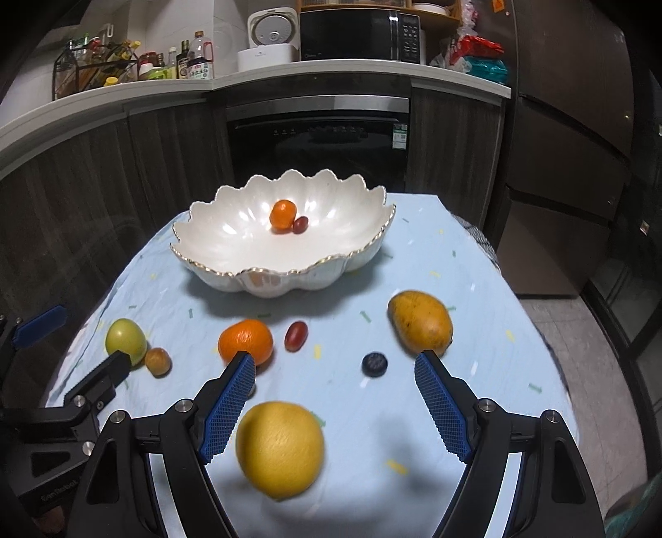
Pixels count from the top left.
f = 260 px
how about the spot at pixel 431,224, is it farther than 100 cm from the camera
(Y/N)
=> N
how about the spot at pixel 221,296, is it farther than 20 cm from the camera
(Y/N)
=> Y
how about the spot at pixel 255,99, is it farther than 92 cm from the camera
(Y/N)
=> N
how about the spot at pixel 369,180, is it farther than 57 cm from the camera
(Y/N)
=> Y
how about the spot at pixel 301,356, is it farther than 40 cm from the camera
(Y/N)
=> N
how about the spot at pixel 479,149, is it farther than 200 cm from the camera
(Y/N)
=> N
